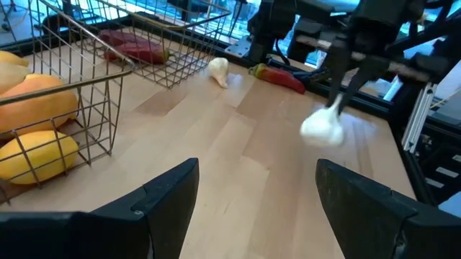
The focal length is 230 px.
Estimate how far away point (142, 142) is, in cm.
33.4
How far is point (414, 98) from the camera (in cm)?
51.7
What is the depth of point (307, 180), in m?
0.35
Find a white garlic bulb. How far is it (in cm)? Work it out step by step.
Position in the image: (218, 65)
Endpoints: (218, 57), (218, 82)
Span in the image = 82 − 57 = 25 px
True span ≈ 5.3 cm
Distance from the camera = focal length × true span ÷ span in the image = 230 × 5.3 ÷ 25 = 48.8 cm
